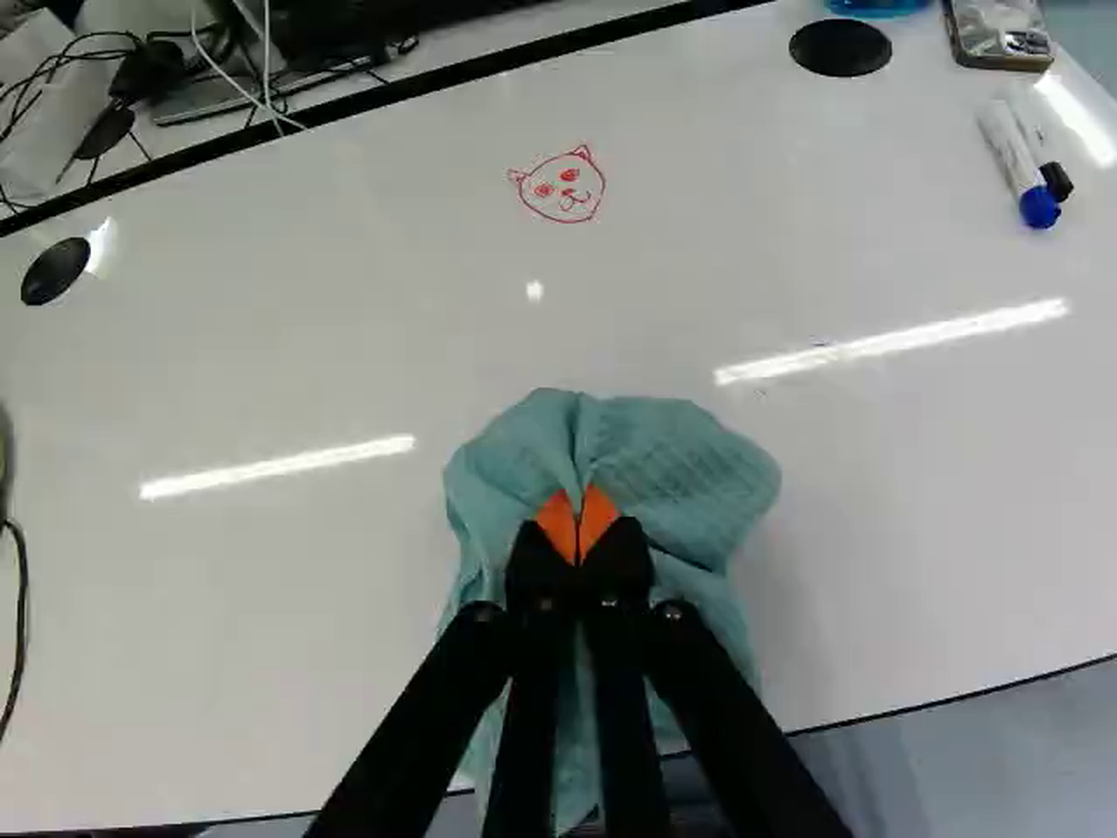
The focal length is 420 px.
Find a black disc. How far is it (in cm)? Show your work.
Location: (843, 48)
Opposite edges: (789, 48), (890, 48)
Size in pixels = 890 - 789 = 101 px
True size ≈ 9.0 cm
Depth = focal length · true size / size in pixels = 420 · 9.0 / 101 = 37.4 cm
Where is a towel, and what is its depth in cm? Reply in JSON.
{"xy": [672, 470], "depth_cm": 18.8}
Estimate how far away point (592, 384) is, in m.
0.294
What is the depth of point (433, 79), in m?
0.438
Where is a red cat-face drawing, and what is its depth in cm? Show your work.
Location: (564, 187)
Opposite edges: (524, 203), (603, 176)
Size in pixels = √((603 - 524)² + (203 - 176)²) = 83 px
True size ≈ 7.3 cm
Depth = focal length · true size / size in pixels = 420 · 7.3 / 83 = 36.9 cm
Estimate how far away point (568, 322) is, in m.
0.316
